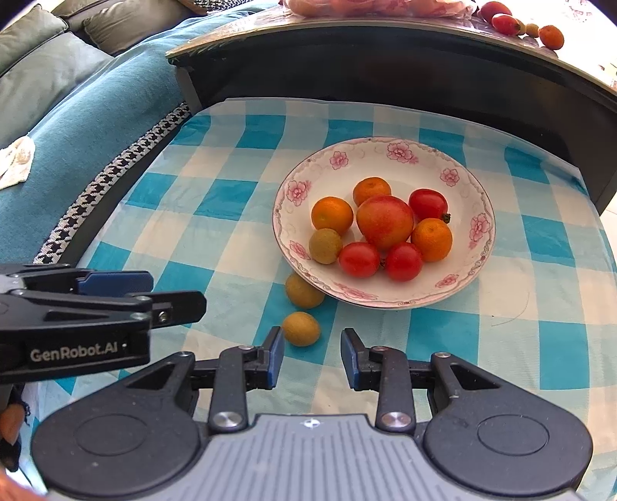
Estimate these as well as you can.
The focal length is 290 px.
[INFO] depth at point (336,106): 307 mm
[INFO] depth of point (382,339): 198 mm
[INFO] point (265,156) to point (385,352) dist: 289 mm
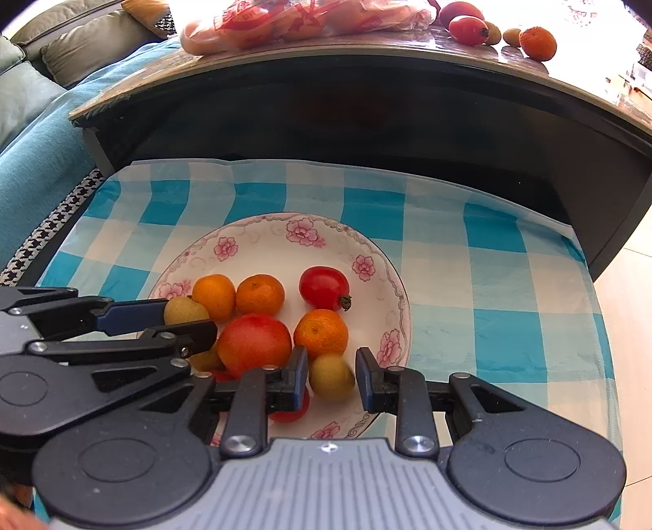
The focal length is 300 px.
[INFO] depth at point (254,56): 165 mm
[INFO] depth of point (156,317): 163 mm
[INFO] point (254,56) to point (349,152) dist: 118 mm
